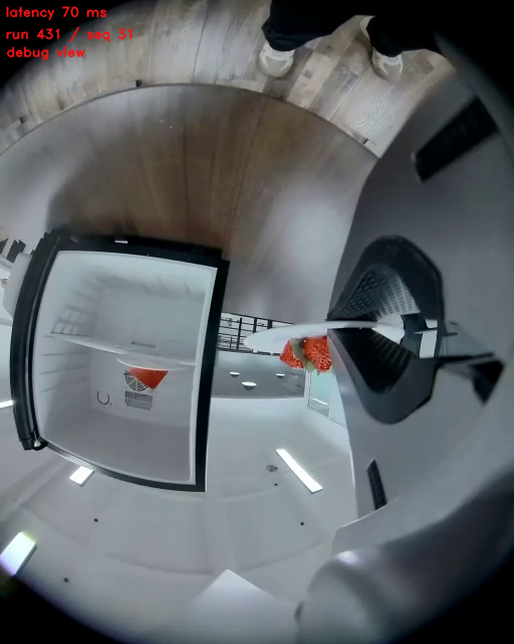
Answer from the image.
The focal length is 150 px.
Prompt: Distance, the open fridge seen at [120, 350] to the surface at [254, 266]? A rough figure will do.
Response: Approx. 34cm.

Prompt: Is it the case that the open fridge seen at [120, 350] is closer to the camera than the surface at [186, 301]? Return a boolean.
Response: True

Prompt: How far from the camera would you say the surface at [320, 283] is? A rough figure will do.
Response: Approx. 38cm.

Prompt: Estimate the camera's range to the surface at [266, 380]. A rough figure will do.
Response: Approx. 479cm.

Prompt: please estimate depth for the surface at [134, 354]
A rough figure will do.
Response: Approx. 24cm.

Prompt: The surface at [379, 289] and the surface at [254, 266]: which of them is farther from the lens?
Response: The surface at [254, 266].

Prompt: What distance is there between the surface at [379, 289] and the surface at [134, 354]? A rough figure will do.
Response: Approx. 35cm.

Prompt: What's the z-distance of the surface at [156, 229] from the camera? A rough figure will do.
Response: Approx. 22cm.

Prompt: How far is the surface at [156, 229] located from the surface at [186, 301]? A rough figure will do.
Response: Approx. 25cm.

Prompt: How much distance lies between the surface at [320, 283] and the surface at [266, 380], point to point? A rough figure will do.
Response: Approx. 483cm.

